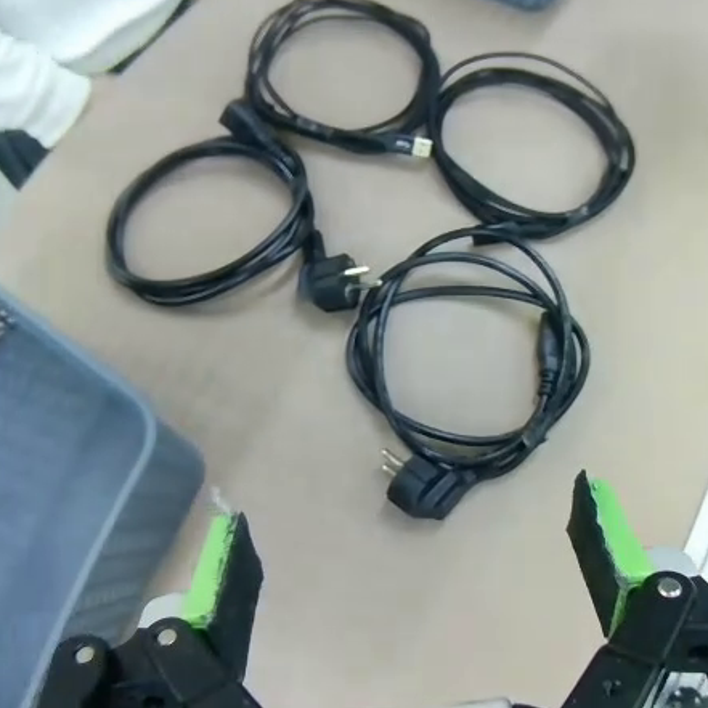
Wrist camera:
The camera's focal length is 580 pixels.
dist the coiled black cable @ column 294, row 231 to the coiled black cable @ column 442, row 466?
Somewhere around 190 mm.
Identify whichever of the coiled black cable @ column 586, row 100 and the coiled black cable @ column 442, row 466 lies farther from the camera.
The coiled black cable @ column 586, row 100 is deeper.
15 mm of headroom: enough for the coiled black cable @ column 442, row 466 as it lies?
No
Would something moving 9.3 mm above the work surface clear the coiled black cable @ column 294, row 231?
No
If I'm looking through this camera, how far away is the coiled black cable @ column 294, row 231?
Maybe 394 mm.
